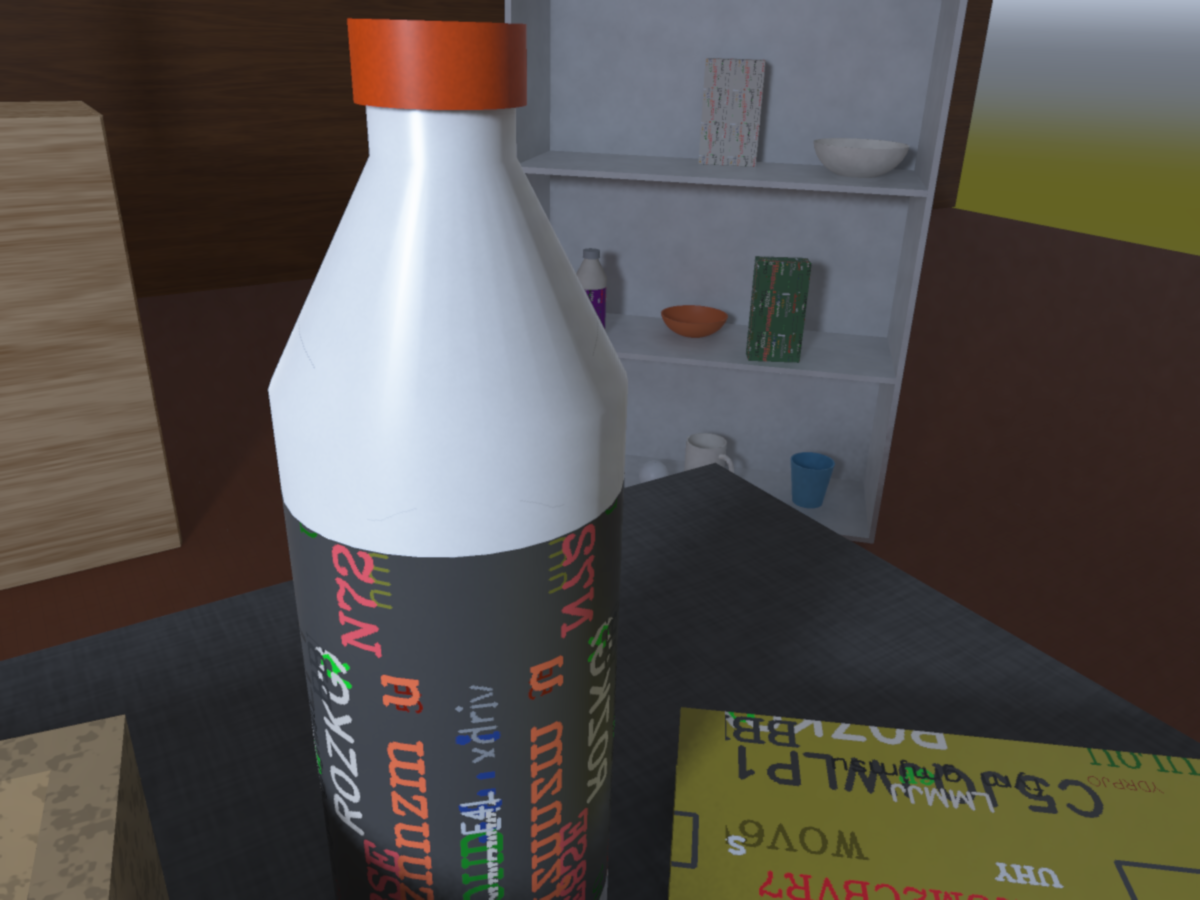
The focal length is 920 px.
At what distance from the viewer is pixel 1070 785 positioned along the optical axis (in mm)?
254

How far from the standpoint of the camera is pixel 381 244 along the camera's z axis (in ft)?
0.51

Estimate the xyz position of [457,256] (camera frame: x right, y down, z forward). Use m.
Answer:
(-0.024, -0.032, 0.154)

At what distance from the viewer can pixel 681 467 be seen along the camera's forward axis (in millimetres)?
1873

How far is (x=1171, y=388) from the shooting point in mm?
2408

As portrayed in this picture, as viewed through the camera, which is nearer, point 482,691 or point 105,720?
point 482,691

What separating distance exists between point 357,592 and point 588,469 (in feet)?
0.15

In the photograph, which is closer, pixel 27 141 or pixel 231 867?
pixel 231 867

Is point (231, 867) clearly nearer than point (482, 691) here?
No

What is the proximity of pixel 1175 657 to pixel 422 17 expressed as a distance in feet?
9.34

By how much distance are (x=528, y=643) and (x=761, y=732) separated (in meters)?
0.12

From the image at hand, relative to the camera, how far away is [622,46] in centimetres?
160.6

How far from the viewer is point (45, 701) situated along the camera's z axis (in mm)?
309

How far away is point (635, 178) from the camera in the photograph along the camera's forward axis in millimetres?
1465

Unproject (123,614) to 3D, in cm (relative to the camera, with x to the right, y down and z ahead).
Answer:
(-71.4, 24.6, 138.0)

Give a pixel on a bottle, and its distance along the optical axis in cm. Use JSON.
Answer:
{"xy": [454, 498], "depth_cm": 15.6}

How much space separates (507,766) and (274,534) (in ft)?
5.01

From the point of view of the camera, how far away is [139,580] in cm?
146.4
